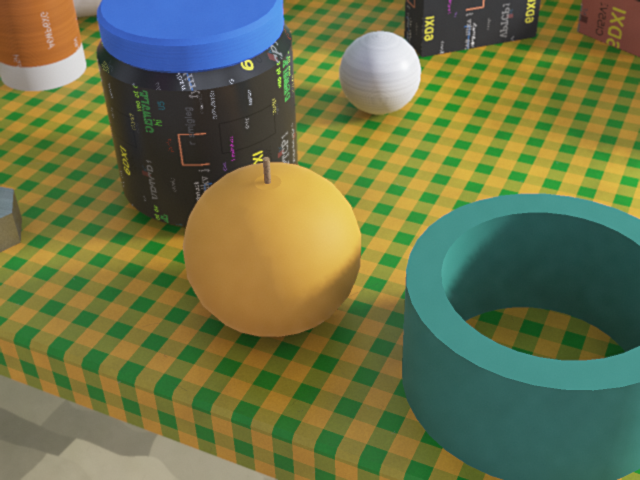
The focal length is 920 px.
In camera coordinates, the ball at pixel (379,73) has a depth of 18.2 inches.
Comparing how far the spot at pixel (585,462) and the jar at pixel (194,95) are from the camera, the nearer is the spot at pixel (585,462).
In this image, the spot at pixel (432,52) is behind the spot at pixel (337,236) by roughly 8.2 inches.
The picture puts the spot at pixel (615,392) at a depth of 10.8 inches.
